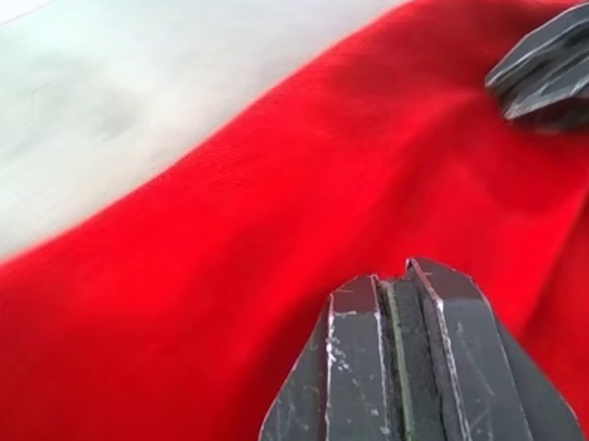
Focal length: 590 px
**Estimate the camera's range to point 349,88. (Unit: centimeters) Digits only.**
13.0

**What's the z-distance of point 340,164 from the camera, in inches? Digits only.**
4.6

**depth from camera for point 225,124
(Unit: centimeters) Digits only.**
12.8

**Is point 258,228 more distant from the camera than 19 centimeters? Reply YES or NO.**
NO.

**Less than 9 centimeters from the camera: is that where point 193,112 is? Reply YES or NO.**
NO.

